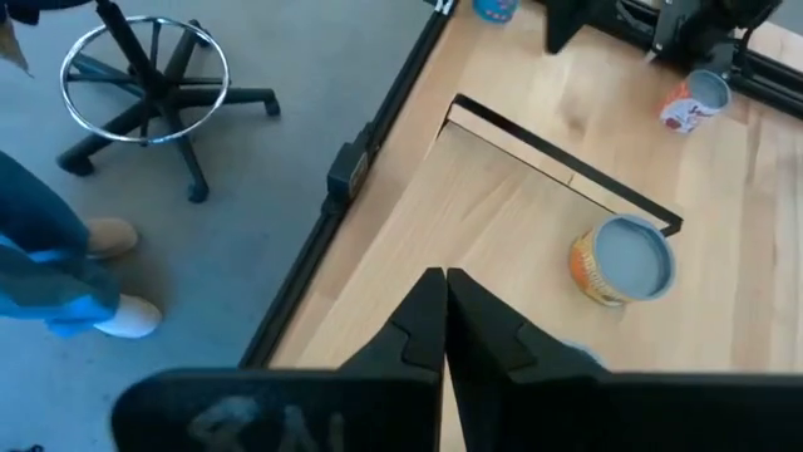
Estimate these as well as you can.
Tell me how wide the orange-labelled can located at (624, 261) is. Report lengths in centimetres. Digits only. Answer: 7.3
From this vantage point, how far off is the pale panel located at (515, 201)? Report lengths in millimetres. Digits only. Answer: 331
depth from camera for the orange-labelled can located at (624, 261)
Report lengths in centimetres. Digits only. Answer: 29.4
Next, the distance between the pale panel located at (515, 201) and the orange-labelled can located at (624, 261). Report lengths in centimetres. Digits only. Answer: 9.1
